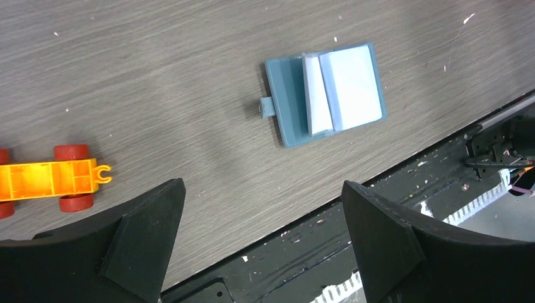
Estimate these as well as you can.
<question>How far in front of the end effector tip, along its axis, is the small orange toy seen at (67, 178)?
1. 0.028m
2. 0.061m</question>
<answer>2.</answer>
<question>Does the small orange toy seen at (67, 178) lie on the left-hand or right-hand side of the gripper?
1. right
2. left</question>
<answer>2.</answer>
